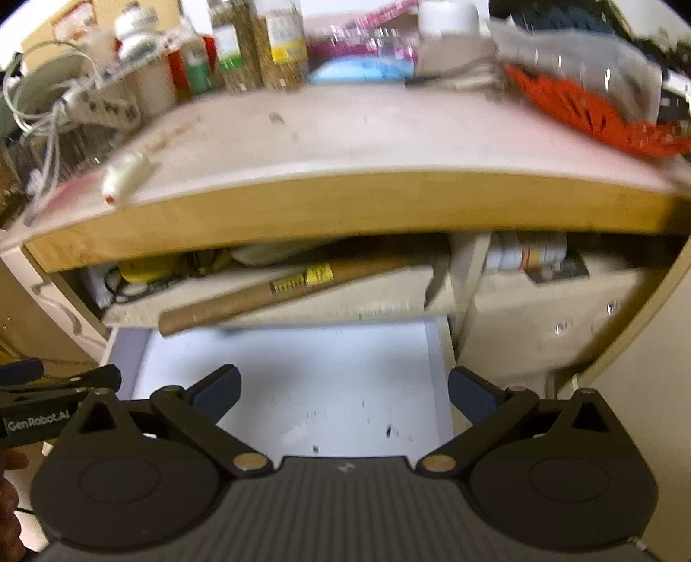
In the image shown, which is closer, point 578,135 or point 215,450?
point 215,450

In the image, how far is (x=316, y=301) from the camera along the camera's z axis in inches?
12.87

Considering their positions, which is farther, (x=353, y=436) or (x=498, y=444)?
(x=353, y=436)

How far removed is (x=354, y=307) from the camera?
12.77 inches

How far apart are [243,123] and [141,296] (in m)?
0.252

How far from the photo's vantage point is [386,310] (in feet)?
1.060

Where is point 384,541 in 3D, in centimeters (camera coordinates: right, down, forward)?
(0.5, 3.6, 3.7)

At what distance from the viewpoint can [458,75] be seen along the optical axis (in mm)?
281

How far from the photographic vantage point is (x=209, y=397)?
0.323 ft

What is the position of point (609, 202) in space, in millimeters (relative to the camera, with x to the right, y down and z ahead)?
(204, -72, 183)

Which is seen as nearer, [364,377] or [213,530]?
[213,530]

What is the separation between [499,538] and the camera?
1.37 inches

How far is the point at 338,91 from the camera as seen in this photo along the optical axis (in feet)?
0.964

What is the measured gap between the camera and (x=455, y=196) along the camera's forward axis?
19.4 cm

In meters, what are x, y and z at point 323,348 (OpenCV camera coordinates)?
(-0.030, 0.069, 0.411)

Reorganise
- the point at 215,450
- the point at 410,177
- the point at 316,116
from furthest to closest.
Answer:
the point at 316,116, the point at 410,177, the point at 215,450

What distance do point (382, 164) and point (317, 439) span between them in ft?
0.968

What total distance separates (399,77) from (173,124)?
0.867 ft

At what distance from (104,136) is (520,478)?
1.416 feet

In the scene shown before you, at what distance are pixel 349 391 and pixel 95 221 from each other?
32.3cm

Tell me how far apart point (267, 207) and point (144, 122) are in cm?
31.9

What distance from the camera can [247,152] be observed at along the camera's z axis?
210 millimetres

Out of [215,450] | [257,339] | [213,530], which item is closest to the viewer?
[213,530]
